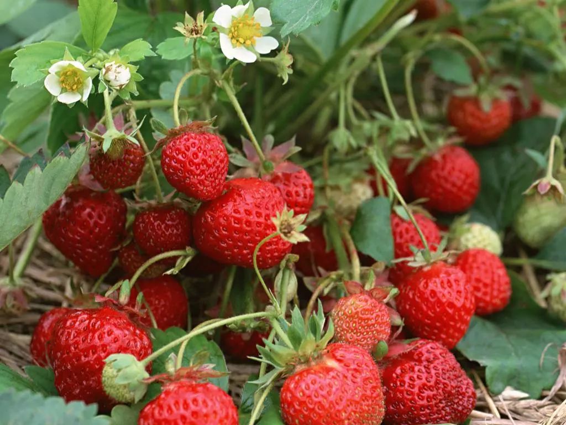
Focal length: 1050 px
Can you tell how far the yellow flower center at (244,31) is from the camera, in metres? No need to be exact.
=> 0.45
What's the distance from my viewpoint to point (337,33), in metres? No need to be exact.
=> 0.60
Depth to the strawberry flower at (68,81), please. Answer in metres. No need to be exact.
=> 0.43
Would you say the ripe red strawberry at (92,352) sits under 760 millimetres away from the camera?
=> yes
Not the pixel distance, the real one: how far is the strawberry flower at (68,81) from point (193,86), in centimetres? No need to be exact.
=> 8
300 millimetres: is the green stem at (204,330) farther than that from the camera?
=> yes
